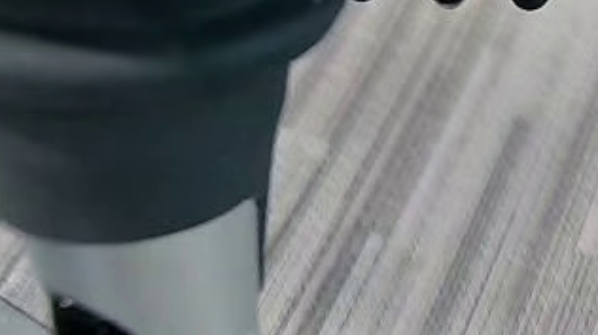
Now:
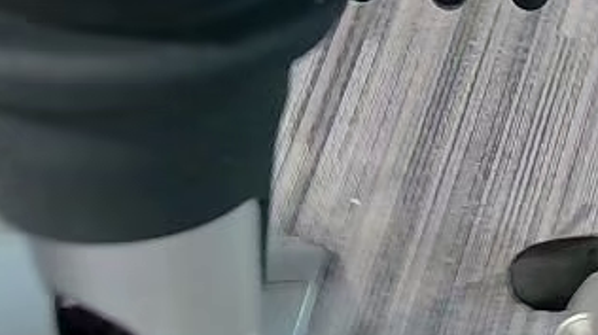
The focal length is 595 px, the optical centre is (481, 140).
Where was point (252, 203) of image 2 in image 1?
on the gripper
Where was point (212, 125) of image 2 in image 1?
on the gripper
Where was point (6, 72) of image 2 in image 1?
on the gripper
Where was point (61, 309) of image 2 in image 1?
on the gripper
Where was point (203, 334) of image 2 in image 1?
on the gripper
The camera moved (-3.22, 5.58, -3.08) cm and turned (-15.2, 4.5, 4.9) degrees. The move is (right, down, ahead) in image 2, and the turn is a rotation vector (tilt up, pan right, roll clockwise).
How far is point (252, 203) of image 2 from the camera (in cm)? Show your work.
In image 1: it moves with the camera, so can't triangulate
Depth ≈ 6.0 cm
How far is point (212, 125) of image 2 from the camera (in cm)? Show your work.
In image 1: it moves with the camera, so can't triangulate
Depth ≈ 5.1 cm
